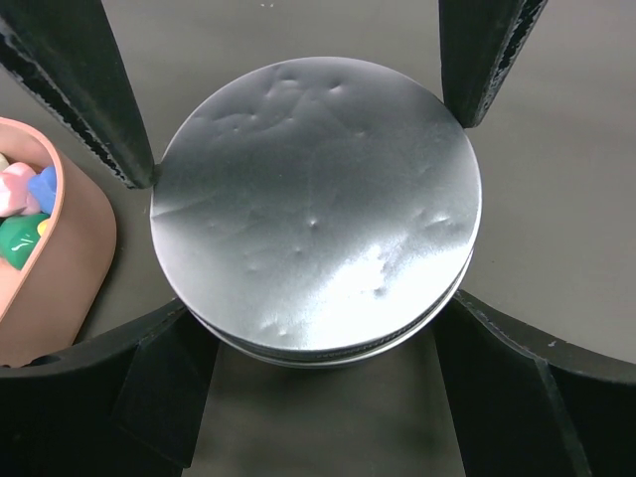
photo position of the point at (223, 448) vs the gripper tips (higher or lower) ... lower
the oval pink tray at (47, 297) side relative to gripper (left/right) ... left
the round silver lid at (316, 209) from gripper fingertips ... 6.3 cm
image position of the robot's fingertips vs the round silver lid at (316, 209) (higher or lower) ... lower
